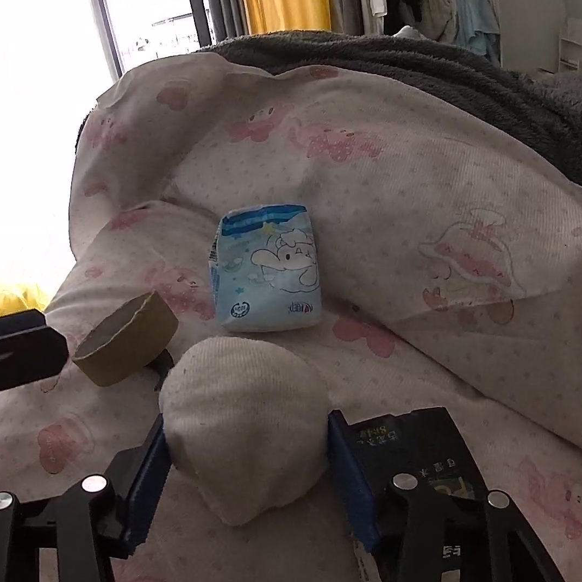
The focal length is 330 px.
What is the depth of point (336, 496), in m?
0.120
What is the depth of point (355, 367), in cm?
16.5
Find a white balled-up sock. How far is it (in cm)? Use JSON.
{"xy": [248, 427], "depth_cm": 9.9}
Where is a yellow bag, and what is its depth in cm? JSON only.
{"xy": [0, 296], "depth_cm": 81.6}
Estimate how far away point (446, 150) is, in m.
0.142
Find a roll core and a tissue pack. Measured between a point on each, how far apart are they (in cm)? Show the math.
Roll core: at (125, 345), depth ≈ 14.9 cm
Tissue pack: at (267, 269), depth ≈ 18.6 cm
Offset across the image ≈ 7.9 cm
Depth offset = 18.6 - 14.9 = 3.7 cm
Straight-line distance = √(offset across the image² + depth offset²) = √(7.9² + 3.7²) = 8.7 cm
